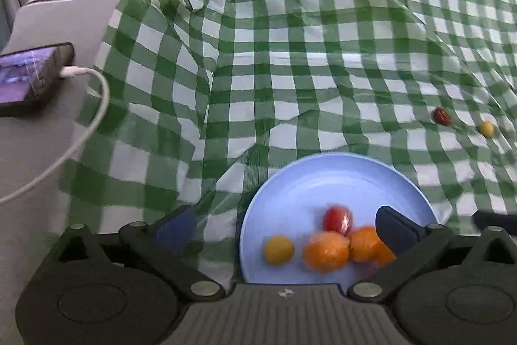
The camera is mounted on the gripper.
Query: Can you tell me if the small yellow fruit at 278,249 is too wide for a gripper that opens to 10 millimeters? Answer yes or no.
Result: yes
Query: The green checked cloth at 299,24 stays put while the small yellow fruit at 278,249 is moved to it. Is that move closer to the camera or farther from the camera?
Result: farther
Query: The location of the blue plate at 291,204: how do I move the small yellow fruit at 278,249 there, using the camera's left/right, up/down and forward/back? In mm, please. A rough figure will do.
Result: right: 11 millimeters; up: 32 millimeters; forward: 39 millimeters
